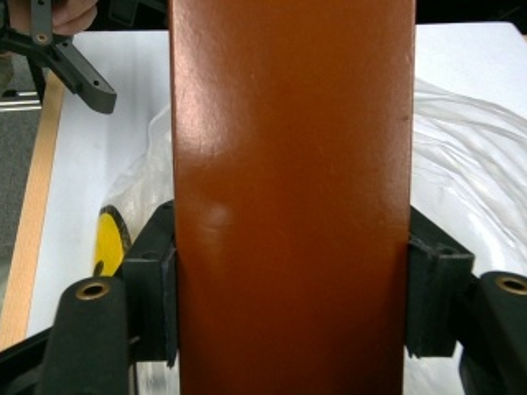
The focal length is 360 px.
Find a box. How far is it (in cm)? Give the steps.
Location: (290, 198)
Edges: (175, 197), (409, 197)
Apparent size = 409 − 175 = 234 px
Physical size ≈ 4.8 cm
Distance from the camera = focal length × physical size / apparent size = 360 × 4.8 / 234 = 7.4 cm
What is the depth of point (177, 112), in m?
0.073
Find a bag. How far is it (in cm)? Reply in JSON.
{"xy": [496, 165], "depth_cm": 18.9}
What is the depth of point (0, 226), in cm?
97.2
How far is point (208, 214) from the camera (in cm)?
7.4
